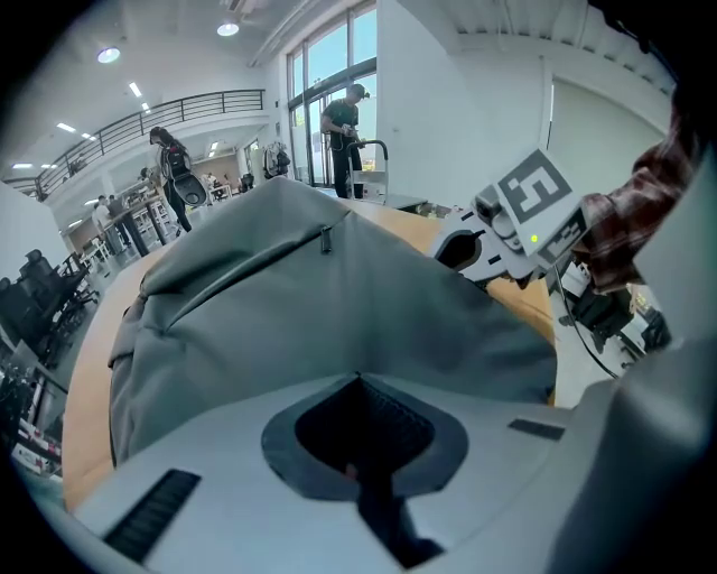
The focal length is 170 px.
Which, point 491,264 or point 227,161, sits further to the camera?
point 227,161

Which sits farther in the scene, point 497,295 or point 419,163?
point 419,163

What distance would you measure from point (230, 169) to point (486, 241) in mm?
8847

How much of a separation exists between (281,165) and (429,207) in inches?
179.26

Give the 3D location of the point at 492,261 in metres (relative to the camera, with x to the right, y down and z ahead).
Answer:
(0.143, -0.029, 0.149)

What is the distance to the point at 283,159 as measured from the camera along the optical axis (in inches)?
159.23

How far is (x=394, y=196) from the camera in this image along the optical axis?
2.301 m

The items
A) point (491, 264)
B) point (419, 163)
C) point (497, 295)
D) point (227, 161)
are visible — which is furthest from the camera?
point (227, 161)

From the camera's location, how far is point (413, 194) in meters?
2.372

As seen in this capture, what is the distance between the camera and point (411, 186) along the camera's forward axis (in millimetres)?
2328

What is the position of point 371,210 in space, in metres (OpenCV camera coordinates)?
(0.052, -0.281, 0.561)

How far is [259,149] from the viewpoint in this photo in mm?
4140

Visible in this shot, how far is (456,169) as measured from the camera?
1.782 m

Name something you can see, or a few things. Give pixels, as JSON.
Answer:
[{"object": "bag", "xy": [337, 304]}]

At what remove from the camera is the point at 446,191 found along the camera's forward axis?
202.2 centimetres

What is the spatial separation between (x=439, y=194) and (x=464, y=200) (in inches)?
14.40

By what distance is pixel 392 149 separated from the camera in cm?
219.2

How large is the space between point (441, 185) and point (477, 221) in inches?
101.04
